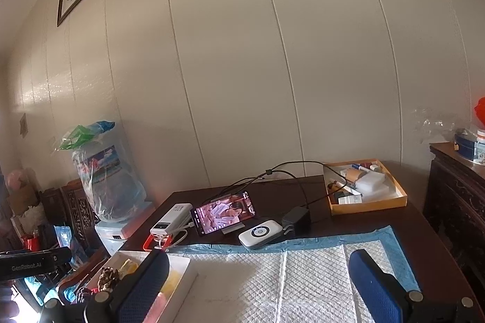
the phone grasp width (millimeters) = 74
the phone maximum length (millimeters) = 156
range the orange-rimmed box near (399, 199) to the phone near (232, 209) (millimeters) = 428
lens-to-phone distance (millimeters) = 548
